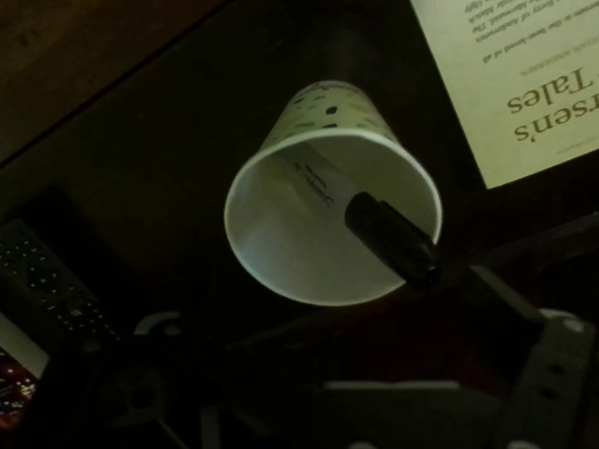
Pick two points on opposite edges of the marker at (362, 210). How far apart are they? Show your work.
Real size ≈ 1.9 cm
Endpoints: (347, 229), (374, 197)
Apparent size = sqrt((374 - 347)^2 + (229 - 197)^2) = 42 px
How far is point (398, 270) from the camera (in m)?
0.19
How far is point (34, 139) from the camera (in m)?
0.32
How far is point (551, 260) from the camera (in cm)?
30.7
